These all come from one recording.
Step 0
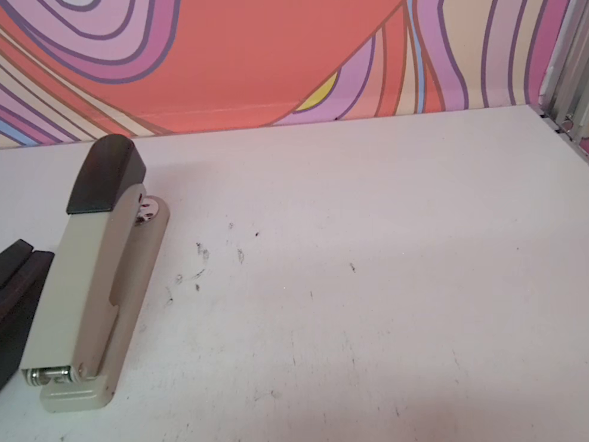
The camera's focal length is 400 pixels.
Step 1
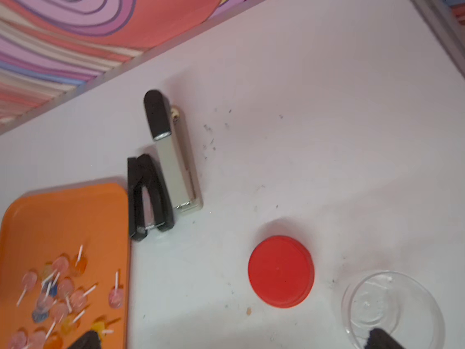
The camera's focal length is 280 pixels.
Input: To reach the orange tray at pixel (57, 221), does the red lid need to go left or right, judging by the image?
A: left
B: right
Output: A: left
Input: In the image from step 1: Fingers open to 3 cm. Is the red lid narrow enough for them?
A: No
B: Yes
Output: A: No
